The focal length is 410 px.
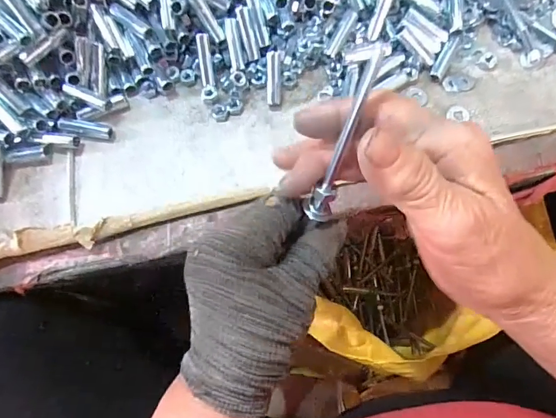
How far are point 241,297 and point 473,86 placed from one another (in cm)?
27.3

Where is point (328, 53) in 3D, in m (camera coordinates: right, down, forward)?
(0.042, -0.130, 0.341)

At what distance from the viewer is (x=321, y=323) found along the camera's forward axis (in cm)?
35.9

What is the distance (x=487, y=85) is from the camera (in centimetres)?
34.5

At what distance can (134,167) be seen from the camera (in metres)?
0.337

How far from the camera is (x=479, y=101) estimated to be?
33.9 centimetres

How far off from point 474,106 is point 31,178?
0.370 metres

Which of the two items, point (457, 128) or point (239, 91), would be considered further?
point (239, 91)

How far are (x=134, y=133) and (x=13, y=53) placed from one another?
10.4 cm

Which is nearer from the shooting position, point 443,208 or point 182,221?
point 443,208

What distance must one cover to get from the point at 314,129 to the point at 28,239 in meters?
0.237

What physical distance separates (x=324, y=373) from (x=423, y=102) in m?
0.285

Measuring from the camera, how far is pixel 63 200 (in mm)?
328

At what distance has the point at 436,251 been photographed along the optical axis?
0.596ft

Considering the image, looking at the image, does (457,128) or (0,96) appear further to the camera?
(0,96)

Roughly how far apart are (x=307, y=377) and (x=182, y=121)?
28.6 centimetres

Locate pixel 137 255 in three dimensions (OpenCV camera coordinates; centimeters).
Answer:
(-10.9, 3.6, 31.6)

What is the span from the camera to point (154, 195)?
32.5 cm

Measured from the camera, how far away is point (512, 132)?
323 millimetres

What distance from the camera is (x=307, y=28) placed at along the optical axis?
34.5 centimetres

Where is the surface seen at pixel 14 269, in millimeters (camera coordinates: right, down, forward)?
(-203, 47, 314)
